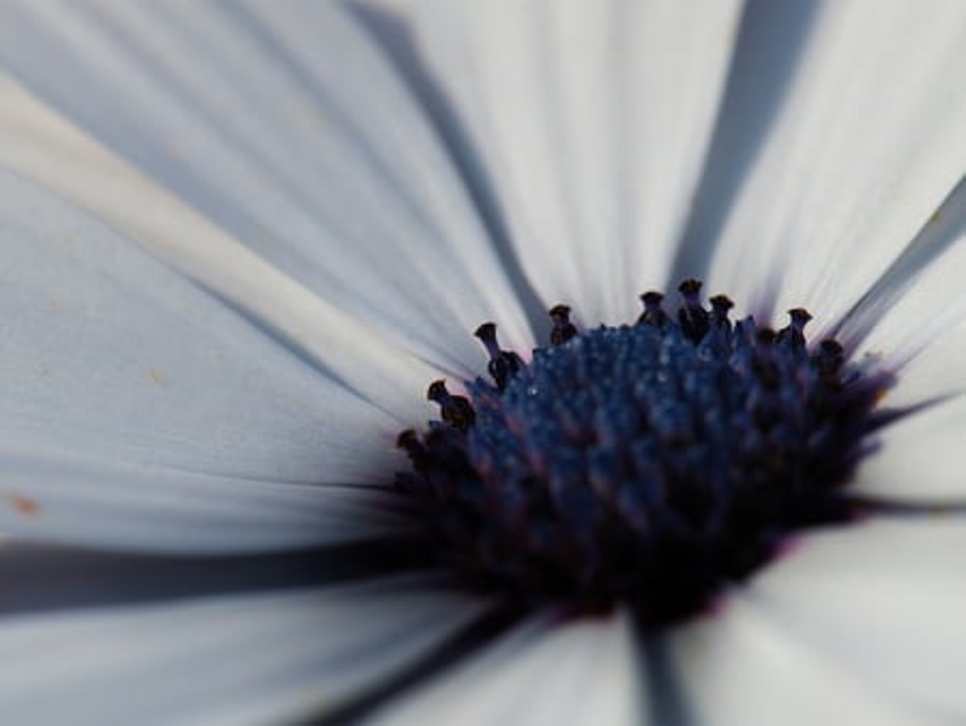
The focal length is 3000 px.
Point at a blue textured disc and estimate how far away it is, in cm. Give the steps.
Location: (642, 458)
Endpoints: (415, 505), (887, 415)
Size in the image = √((887 − 415)² + (505 − 415)²) = 481 px
Physical size ≈ 1.2 cm
Distance = focal length × physical size / size in the image = 3000 × 1.2 / 481 = 7.5 cm
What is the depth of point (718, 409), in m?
0.079
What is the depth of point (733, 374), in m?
0.081
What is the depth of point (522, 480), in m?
0.077
